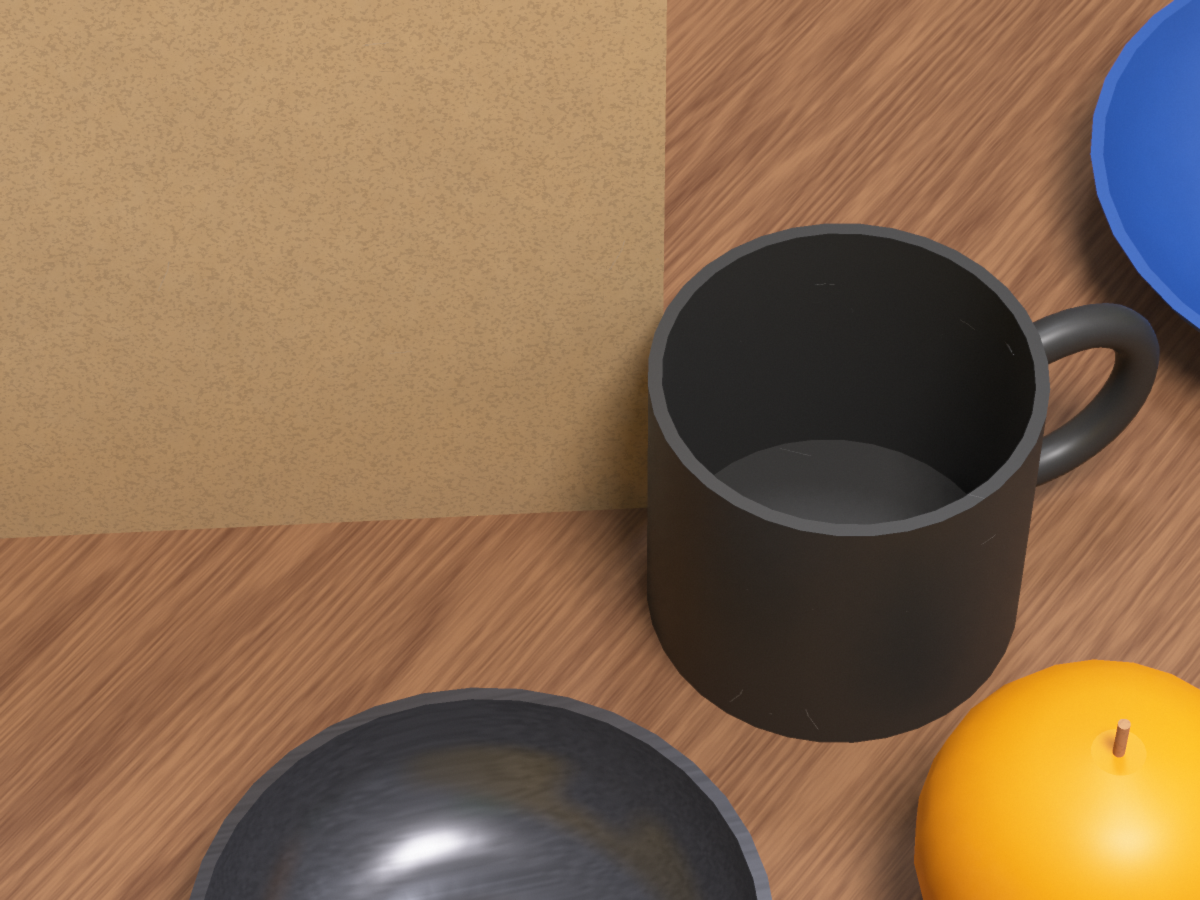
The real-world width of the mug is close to 9.0 centimeters.
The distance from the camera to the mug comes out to 84.2 centimeters.
